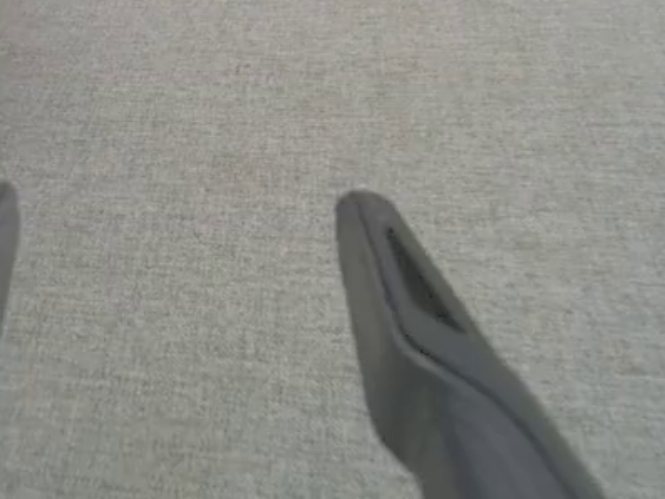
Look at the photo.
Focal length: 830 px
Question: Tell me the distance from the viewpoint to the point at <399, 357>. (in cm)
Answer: 8.9 cm.

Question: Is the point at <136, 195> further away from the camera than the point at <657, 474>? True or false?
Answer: True.

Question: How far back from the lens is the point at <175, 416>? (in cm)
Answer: 16.3 cm.

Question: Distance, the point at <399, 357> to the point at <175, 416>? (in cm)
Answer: 8.5 cm.

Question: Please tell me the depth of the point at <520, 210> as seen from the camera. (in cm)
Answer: 20.1 cm.

